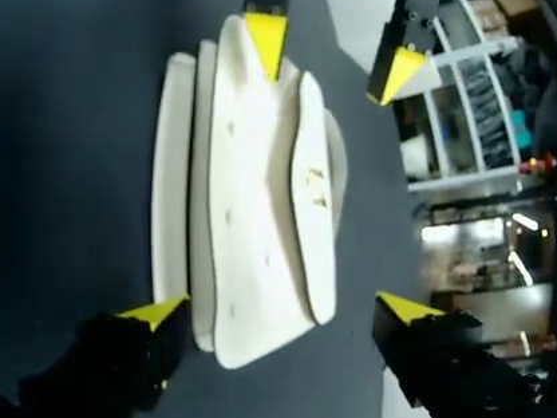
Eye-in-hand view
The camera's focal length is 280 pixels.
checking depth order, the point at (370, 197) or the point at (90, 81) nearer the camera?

The point at (90, 81)

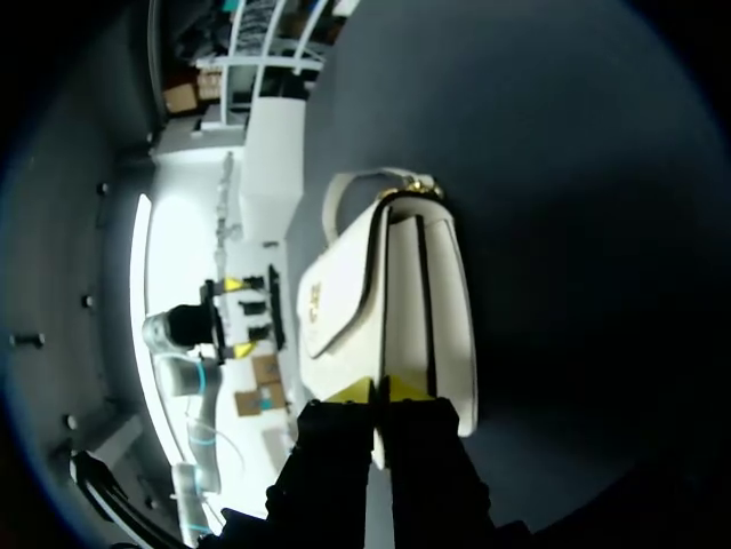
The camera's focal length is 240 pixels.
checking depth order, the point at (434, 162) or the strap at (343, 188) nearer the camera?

The point at (434, 162)

